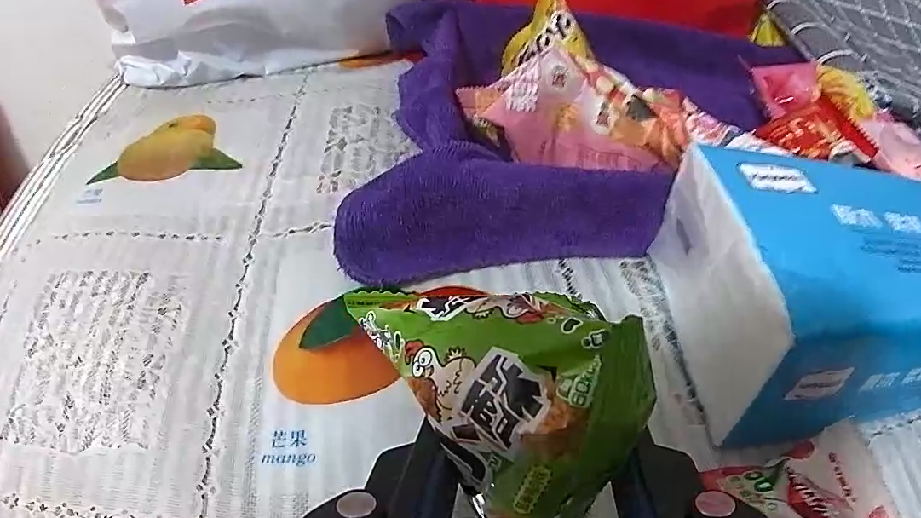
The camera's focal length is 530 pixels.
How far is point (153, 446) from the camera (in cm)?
12.2
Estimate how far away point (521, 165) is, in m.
0.18
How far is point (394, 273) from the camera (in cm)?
17.8
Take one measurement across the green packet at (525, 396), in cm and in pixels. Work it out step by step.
Real size ≈ 4.1 cm
Edge pixels: (441, 436), (645, 340)
Size in the image = √((645 - 441)² + (436 - 340)²) = 225 px
